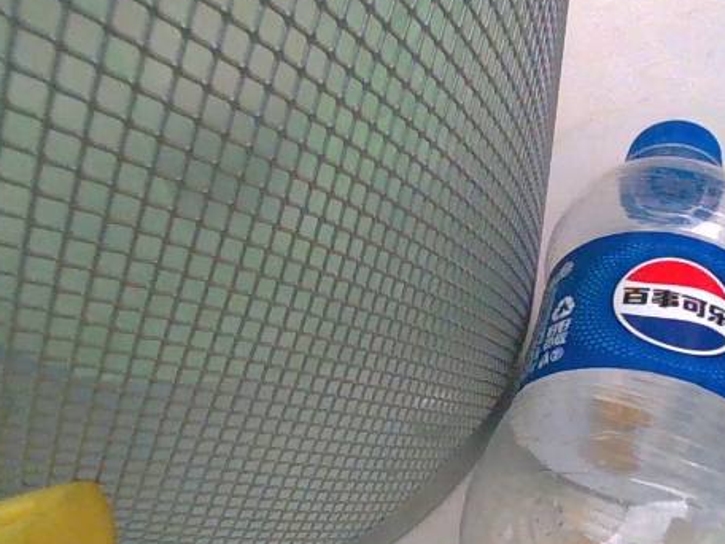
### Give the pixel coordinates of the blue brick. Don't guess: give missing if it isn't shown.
missing

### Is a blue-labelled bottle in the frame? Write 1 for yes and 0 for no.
1

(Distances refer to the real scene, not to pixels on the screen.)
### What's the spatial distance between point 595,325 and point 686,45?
approx. 24.9 cm

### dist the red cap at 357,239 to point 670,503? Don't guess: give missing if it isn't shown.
missing

